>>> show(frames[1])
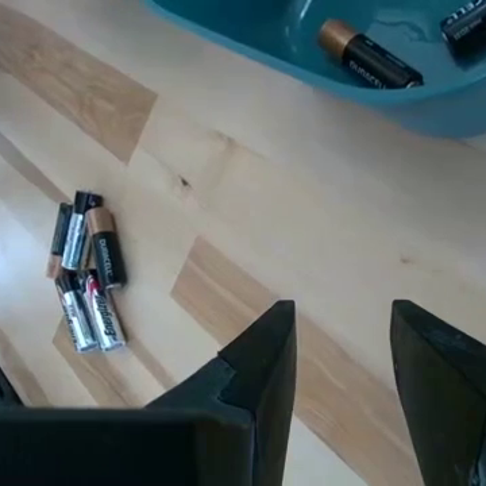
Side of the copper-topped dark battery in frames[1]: right.
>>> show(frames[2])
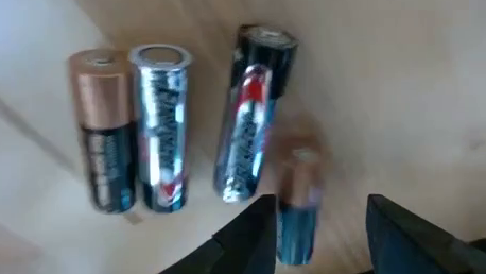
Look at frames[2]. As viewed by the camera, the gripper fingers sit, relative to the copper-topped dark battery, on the right.
